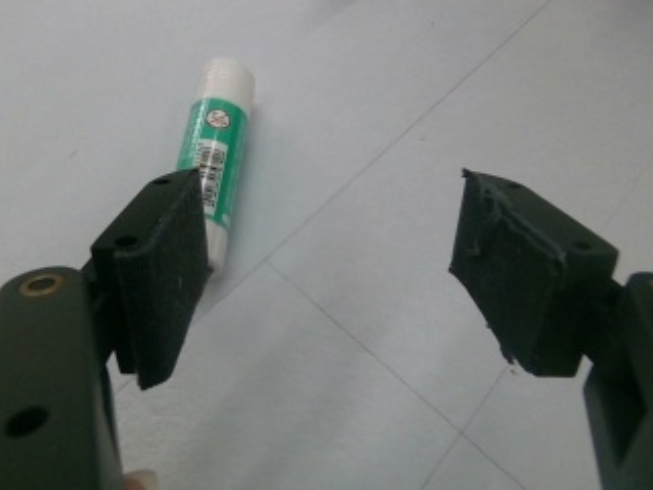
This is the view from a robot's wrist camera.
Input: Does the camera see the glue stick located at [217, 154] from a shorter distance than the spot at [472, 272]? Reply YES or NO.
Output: NO
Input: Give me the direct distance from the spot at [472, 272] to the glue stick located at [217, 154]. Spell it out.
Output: One hundred six millimetres
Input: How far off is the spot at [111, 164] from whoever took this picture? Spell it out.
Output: One hundred ninety millimetres
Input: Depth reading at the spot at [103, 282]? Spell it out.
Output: Seventy-eight millimetres
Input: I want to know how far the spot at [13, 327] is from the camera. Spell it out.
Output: Sixty-four millimetres
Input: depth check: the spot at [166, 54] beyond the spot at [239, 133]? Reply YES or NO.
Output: YES
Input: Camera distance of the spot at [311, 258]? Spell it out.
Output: One hundred seventy-four millimetres
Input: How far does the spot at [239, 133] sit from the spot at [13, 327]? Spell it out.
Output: One hundred twenty-eight millimetres
